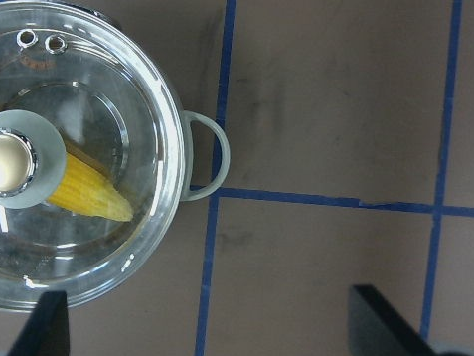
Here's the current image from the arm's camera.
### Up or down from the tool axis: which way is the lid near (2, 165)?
up

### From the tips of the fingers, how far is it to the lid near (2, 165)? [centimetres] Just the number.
18.1

